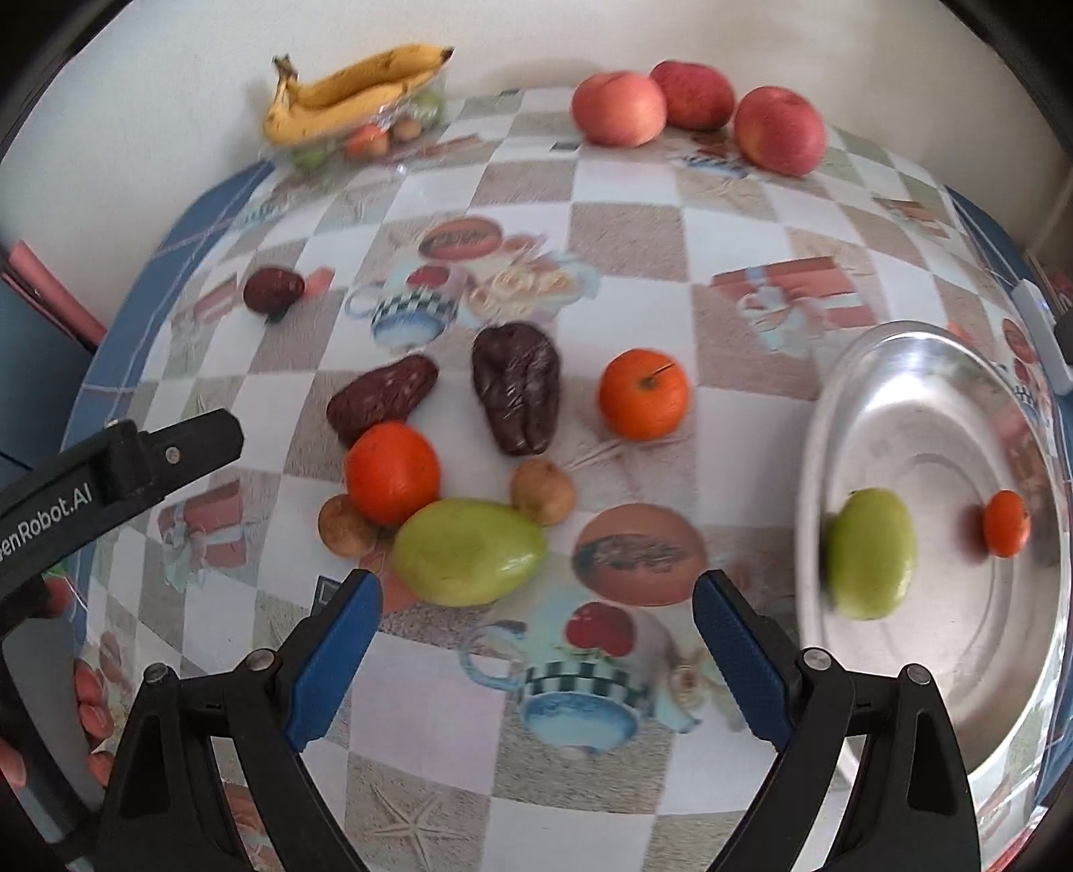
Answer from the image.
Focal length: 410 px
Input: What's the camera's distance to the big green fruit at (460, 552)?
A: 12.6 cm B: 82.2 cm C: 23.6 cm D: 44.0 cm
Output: A: 12.6 cm
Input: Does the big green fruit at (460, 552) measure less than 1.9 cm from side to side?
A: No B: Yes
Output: A: No
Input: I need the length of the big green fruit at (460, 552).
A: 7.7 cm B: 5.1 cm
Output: B: 5.1 cm
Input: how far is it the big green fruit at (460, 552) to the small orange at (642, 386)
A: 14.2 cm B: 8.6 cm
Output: B: 8.6 cm
